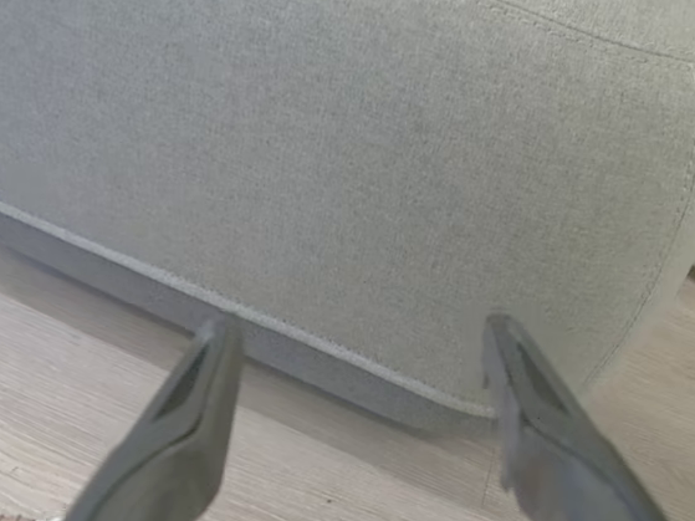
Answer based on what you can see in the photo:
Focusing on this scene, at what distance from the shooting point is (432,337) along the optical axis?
0.342 metres

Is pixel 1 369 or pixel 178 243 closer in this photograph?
pixel 178 243

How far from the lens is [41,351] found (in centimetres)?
48.3

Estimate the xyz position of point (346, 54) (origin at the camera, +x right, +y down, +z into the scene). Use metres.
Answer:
(-0.001, -0.093, 0.277)

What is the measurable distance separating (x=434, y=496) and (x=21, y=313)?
35.9 cm

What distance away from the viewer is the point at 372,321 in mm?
351

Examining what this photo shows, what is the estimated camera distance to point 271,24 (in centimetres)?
28.0

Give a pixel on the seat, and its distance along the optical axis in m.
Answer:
(274, 82), 0.292 m

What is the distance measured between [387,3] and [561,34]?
0.254 feet

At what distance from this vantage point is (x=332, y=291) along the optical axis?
0.349 m

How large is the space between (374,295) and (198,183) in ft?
0.376

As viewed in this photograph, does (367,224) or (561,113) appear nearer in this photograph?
(561,113)

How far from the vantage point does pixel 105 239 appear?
1.300ft

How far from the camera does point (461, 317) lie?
328mm

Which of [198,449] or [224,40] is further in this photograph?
[224,40]

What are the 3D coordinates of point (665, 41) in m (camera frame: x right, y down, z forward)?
(0.143, -0.099, 0.265)

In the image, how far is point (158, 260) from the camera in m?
0.391

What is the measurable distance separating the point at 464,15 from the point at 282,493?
0.333 m
